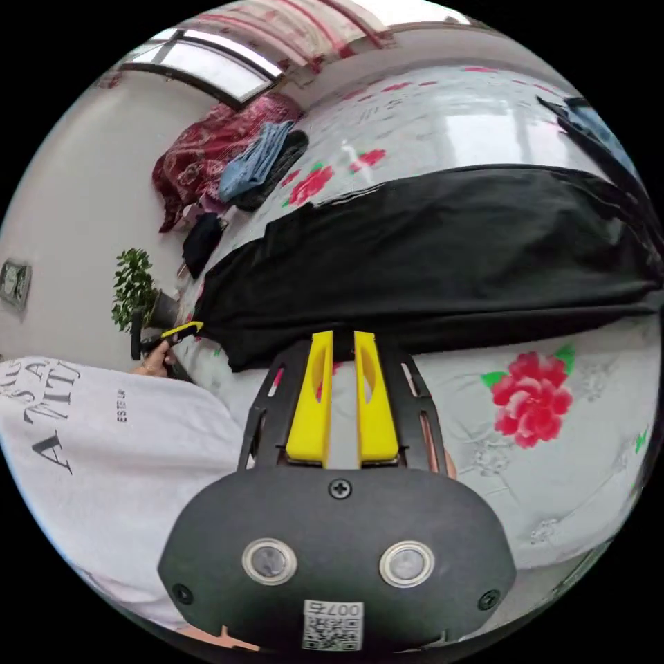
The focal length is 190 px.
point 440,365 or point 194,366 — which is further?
point 194,366

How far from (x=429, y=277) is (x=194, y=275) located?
112.2 centimetres

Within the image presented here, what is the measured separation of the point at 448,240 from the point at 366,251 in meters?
0.11

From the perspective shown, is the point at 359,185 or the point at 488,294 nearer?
the point at 488,294

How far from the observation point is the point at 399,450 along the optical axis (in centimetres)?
6.0

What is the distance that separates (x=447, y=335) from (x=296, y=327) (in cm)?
20.2

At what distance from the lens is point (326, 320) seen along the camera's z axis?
255 millimetres

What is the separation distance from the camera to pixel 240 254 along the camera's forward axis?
1.502ft

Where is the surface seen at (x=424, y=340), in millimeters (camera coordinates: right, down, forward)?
(92, 2, 185)

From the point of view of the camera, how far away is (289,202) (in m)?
0.46

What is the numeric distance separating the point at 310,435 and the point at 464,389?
0.516 feet

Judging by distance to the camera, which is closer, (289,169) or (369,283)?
(369,283)

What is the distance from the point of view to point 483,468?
12.2cm

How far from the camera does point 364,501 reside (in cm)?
4.1

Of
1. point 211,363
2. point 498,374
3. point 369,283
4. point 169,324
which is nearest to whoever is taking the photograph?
point 498,374

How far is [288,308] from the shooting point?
306 mm

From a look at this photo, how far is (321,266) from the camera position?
0.29 meters

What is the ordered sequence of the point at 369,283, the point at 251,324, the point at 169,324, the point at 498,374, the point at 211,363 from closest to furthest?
the point at 498,374
the point at 369,283
the point at 251,324
the point at 211,363
the point at 169,324

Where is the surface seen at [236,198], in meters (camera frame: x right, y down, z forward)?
(-0.374, -0.538, 0.583)

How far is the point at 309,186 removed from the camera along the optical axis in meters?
0.42

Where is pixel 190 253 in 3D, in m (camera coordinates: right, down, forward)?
(-0.775, -0.462, 0.833)

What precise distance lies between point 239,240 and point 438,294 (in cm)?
69.6

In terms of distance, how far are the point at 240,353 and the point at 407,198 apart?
0.39 m
